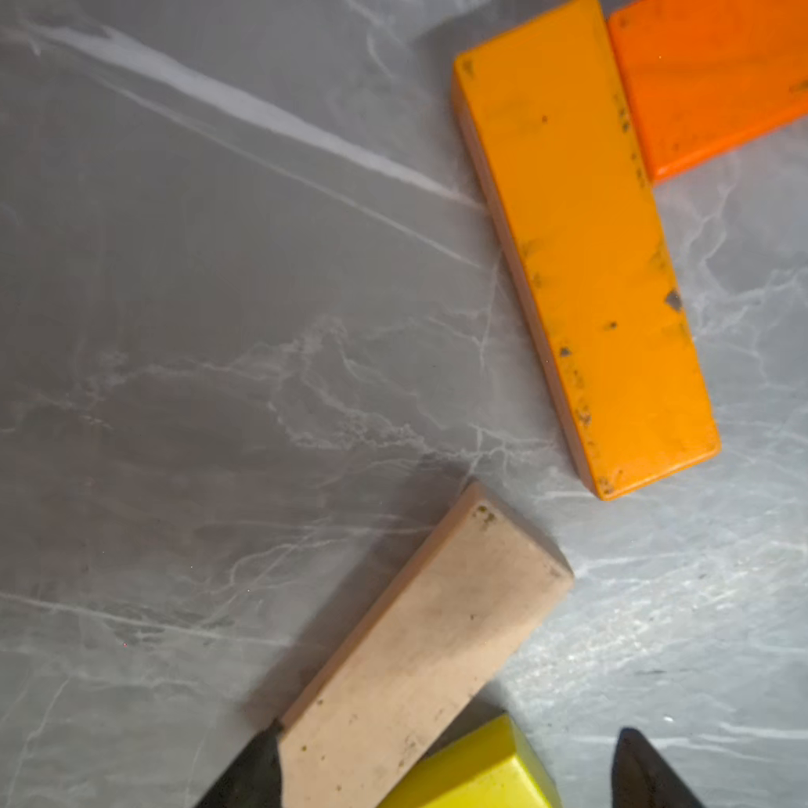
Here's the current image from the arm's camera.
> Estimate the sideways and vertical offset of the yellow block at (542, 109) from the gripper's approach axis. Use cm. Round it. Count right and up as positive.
(+2, +10)
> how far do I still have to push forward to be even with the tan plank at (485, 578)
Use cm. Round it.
3
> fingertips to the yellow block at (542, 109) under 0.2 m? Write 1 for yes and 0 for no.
1
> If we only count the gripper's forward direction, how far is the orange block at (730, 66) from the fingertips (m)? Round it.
0.06
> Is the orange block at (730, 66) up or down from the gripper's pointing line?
up
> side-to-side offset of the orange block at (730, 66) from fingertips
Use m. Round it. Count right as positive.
+0.05
